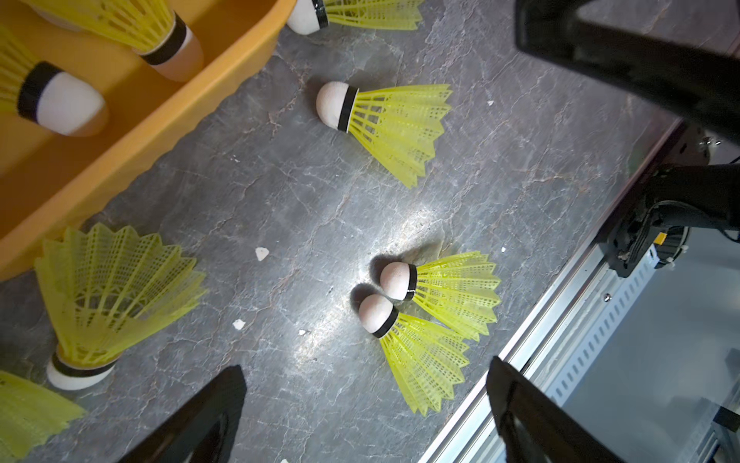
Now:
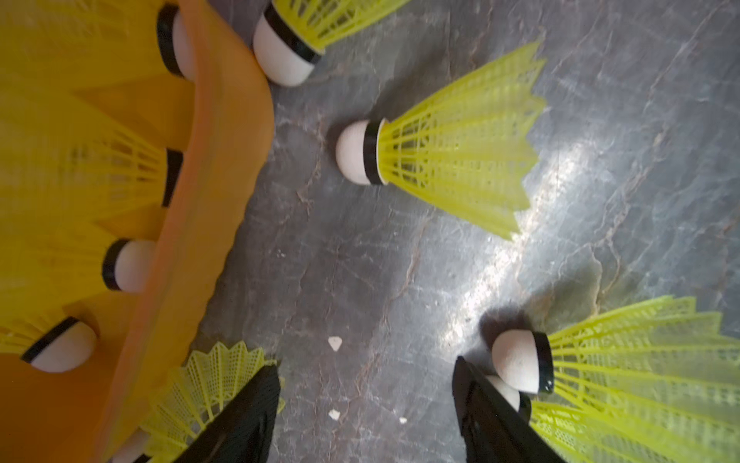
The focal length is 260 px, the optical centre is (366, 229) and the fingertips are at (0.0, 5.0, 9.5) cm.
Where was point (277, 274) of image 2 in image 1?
[224, 176]
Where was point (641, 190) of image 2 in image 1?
[467, 197]
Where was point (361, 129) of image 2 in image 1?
[344, 86]
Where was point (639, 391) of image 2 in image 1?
[453, 299]
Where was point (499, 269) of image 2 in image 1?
[394, 221]
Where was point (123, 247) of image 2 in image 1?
[58, 77]
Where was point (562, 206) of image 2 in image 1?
[433, 193]
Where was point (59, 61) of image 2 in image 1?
out of view
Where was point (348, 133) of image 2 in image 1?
[334, 85]
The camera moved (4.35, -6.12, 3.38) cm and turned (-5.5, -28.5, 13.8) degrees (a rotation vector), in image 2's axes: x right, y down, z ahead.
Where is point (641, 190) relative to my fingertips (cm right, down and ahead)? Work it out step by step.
Same point in image 1: (467, 197)
Lens distortion: small
With the camera's turn undone = (467, 197) rotated by (5.5, 28.5, -13.8) degrees = (655, 97)
Shift in y = 97 - 190 = -93 px
Pixels from centre = 97 - 229 = -132 px
Depth = (focal length × move down - pixels from centre × move ahead) / shift = (260 × (-6.12) - (-132) × 3.38) / (-93) = (-1591.2 - (-446.16)) / (-93) = -1145.04 / (-93) = 12.3 cm
Right of the camera ≈ 13.1 cm
Down from the camera ≈ -1.7 cm
From the fingertips = (right, down, depth) - fingertips = (13.1, -1.7, 12.3) - (0.0, 5.0, 9.5) = (13.1, -6.7, 2.8) cm
Would the fingertips close on that exact spot? no
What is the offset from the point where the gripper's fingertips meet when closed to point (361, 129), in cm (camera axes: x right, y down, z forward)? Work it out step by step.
Same point in image 1: (344, 86)
Lens distortion: small
With the camera's turn undone = (344, 86) rotated by (5.5, 28.5, -13.8) degrees = (438, 37)
Shift in y = 37 - 129 = -92 px
Pixels from centre = 37 - 229 = -192 px
Depth = (focal length × move down - pixels from centre × move ahead) / shift = (260 × (-6.12) - (-192) × 3.38) / (-92) = (-1591.2 - (-648.96)) / (-92) = -942.24 / (-92) = 10.2 cm
Right of the camera ≈ -0.2 cm
Down from the camera ≈ -3.7 cm
From the fingertips = (right, down, depth) - fingertips = (-0.2, -3.7, 10.2) - (0.0, 5.0, 9.5) = (-0.2, -8.7, 0.7) cm
Would the fingertips close on that exact spot? no
